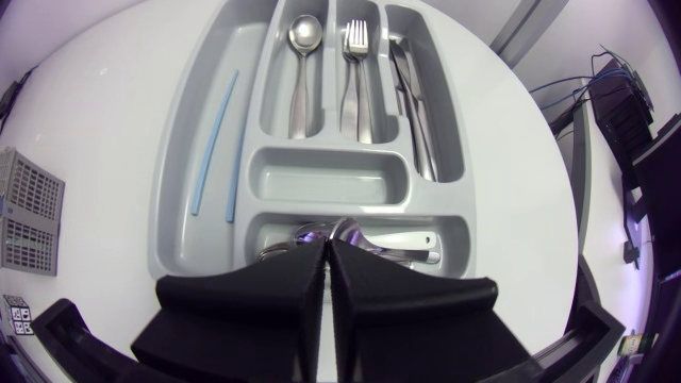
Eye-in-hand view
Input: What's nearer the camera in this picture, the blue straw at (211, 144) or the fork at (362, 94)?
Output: the blue straw
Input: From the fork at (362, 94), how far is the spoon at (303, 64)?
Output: approx. 3.2 in
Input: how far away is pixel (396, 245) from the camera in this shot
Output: approx. 8.1 in
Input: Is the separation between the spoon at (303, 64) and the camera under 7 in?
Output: no
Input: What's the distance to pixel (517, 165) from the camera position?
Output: approx. 10.4 in
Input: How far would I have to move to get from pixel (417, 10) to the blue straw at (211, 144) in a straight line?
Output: approx. 12.7 in
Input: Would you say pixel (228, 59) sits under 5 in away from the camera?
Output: no
